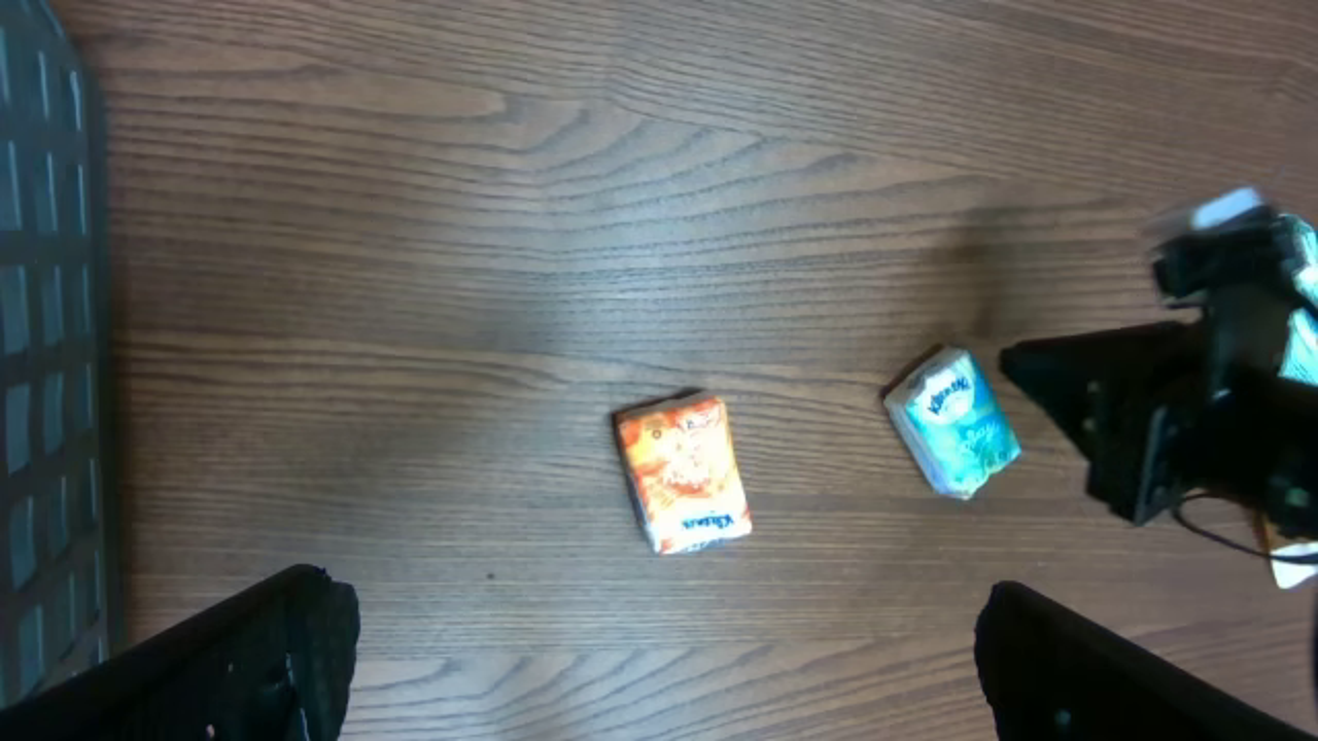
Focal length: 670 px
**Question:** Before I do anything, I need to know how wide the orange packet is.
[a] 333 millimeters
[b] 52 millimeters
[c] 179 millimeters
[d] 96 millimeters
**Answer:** b

